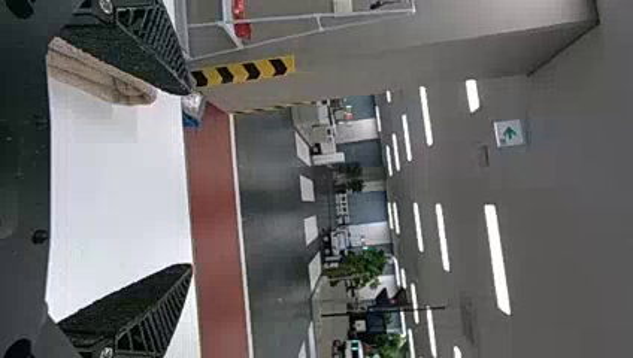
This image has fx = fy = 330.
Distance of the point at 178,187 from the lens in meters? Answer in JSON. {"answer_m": 0.55}
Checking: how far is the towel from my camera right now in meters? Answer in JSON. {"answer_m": 0.38}
